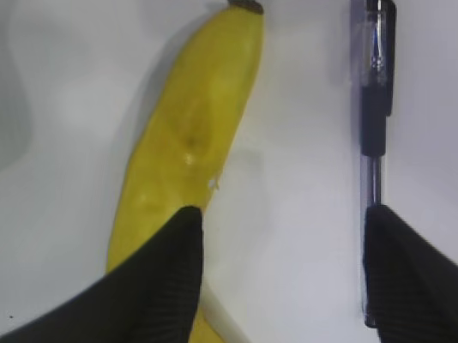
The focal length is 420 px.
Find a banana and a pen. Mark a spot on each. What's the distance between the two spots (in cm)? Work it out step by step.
Banana: pixel (193, 130), depth ≈ 15.4 cm
Pen: pixel (374, 105), depth ≈ 17.4 cm
Offset across the image ≈ 7.2 cm
Depth offset = 17.4 − 15.4 = 2.0 cm
Straight-line distance = √(offset across the image² + depth offset²) = √(7.2² + 2.0²) = 7.5 cm
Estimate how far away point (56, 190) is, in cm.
19.8
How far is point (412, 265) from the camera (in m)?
0.09
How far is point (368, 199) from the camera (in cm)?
18.9
